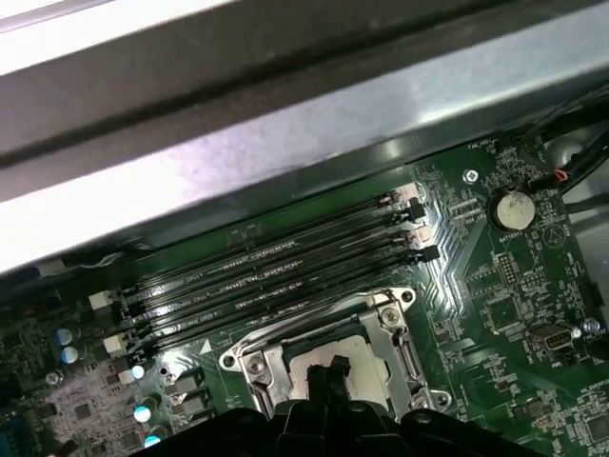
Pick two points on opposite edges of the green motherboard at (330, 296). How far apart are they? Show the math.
True span ≈ 28.7 cm
Endpoints: (30, 298), (597, 296)
Span in the image = sqrt((597 - 30)^2 + (298 - 296)^2) = 567 px
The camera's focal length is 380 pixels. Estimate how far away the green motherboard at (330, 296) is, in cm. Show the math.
Distance = focal length * true span / span in the image = 380 * 28.7 / 567 = 19.2 cm
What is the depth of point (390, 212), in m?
0.187
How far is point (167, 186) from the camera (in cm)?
3.9
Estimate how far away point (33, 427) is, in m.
0.183
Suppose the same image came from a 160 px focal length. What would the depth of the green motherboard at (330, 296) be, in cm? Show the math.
Distance = focal length * true span / span in the image = 160 * 28.7 / 567 = 8.1 cm
